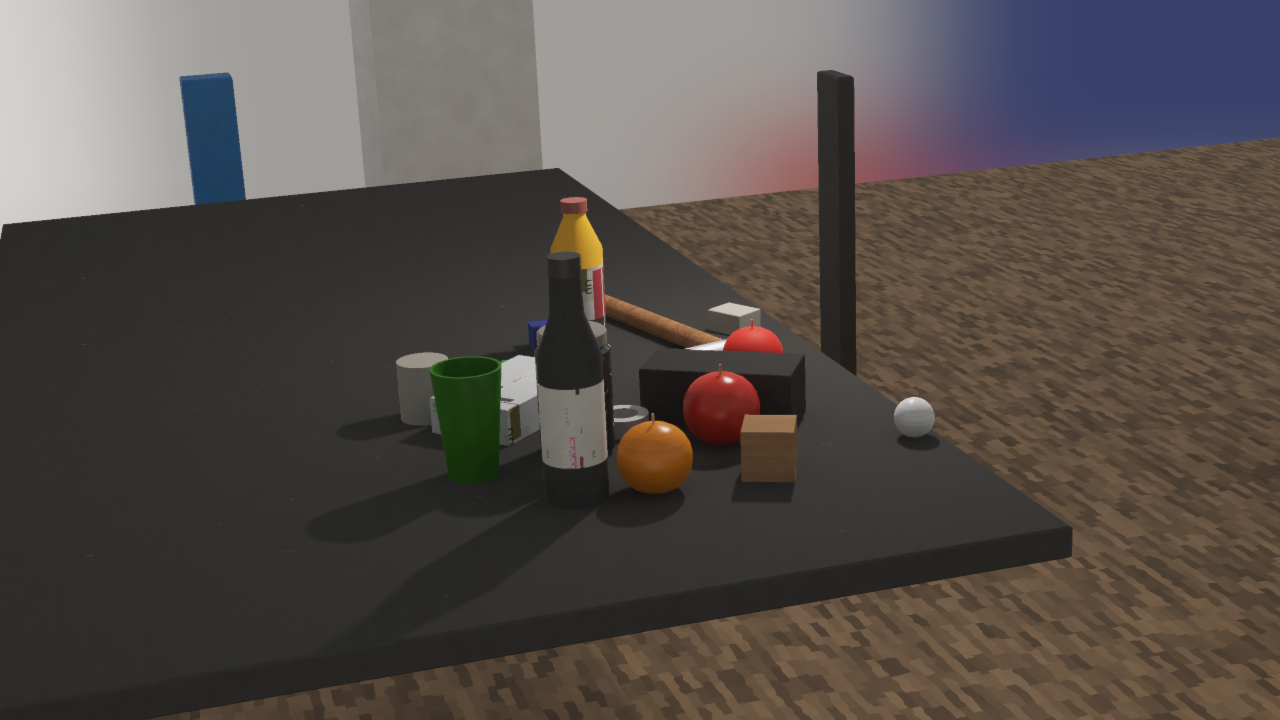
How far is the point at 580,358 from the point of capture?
62.63 inches

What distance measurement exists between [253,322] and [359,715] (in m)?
0.94

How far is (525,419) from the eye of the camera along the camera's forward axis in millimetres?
1816

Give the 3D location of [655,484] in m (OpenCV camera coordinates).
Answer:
(0.014, 0.114, 1.631)

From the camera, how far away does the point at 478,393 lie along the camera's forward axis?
5.479 ft

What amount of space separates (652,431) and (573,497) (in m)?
0.09

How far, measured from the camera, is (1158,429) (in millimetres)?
4114

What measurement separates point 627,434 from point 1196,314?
368.4 centimetres

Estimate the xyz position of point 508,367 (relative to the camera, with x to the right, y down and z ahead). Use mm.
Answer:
(-141, 8, 1922)

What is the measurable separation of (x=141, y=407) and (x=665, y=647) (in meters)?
1.41

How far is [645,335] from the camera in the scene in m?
2.15

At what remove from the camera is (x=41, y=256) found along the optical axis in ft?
8.81

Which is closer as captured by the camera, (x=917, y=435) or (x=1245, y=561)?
(x=917, y=435)

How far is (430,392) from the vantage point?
6.110ft

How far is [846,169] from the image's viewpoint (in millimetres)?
3815

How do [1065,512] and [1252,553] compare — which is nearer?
[1252,553]

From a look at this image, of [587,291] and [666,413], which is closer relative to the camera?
[666,413]

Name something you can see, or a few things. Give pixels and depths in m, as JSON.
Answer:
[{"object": "cylinder", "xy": [416, 386], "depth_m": 1.859}, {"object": "cup", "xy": [469, 416], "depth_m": 1.676}]
